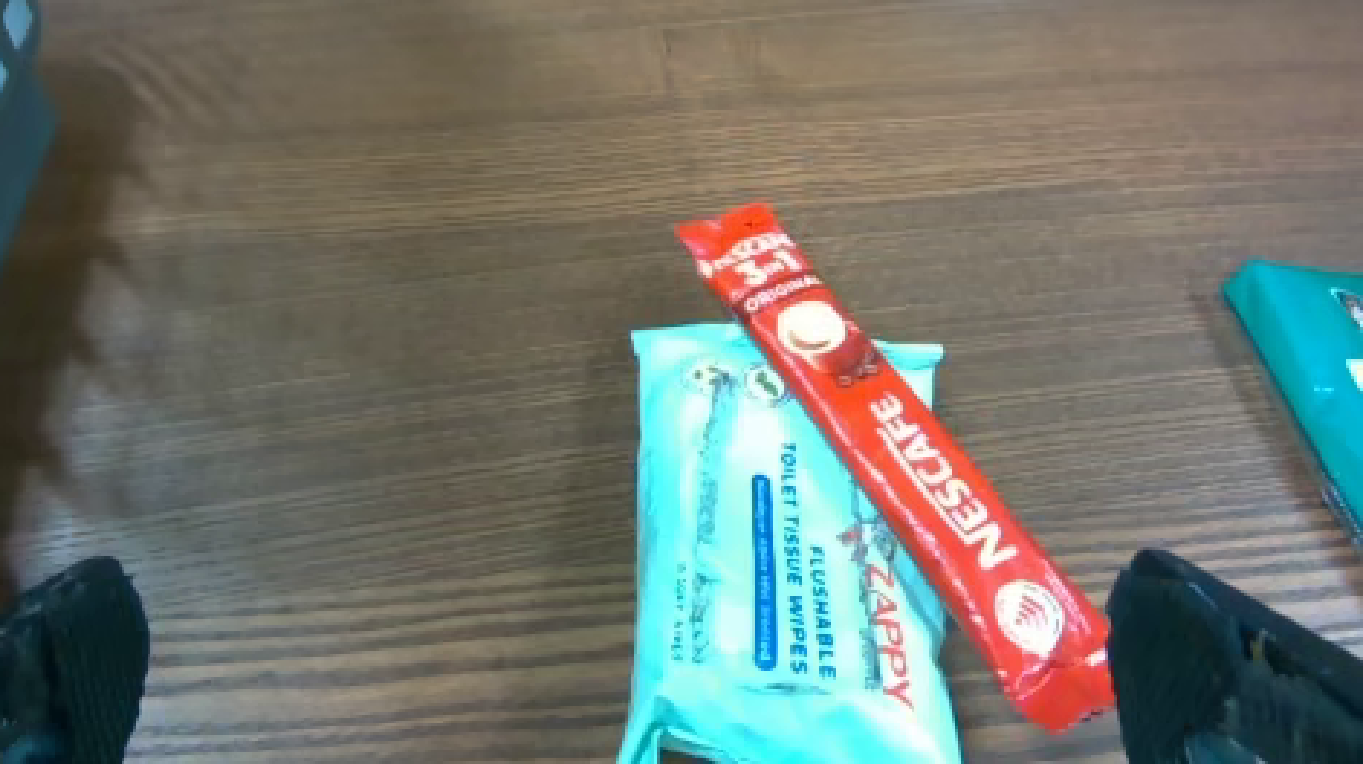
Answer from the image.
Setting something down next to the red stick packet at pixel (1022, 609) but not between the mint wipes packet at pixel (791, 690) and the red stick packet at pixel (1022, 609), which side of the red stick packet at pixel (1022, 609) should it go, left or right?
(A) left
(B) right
B
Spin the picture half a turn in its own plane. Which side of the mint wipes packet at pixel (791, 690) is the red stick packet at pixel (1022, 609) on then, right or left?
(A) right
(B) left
B
